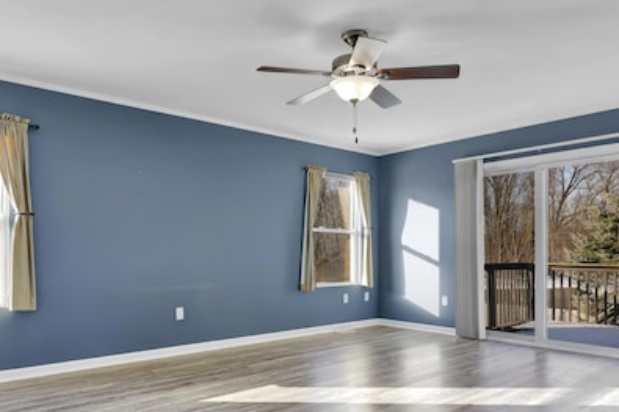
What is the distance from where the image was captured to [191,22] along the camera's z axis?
337 centimetres

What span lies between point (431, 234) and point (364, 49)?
4142 mm

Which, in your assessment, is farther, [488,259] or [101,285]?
[488,259]

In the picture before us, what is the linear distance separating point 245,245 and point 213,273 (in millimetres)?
546

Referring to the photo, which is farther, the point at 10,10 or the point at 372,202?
the point at 372,202

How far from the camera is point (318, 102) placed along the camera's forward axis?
513cm

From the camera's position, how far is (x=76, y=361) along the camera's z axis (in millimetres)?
4493

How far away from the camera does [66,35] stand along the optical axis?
3537 millimetres

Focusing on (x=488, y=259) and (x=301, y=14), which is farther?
(x=488, y=259)

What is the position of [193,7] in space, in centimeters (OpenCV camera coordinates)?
(-72, -121, 316)

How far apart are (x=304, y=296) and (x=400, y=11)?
413 centimetres

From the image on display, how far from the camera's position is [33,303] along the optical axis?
165 inches

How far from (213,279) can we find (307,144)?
2281mm

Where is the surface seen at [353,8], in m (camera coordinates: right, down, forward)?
(0.26, -1.20, 3.18)

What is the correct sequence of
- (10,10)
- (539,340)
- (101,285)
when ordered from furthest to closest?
1. (539,340)
2. (101,285)
3. (10,10)

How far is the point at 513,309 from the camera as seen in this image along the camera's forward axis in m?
6.51

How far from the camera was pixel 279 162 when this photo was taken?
6419 millimetres

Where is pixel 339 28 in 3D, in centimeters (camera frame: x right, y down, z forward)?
(19, -117, 346)

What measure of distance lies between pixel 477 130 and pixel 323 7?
3.81m

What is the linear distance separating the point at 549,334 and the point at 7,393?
18.3 ft

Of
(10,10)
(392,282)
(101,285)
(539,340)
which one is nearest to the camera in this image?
(10,10)

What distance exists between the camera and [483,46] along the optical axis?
3776 millimetres

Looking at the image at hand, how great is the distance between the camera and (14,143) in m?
4.27
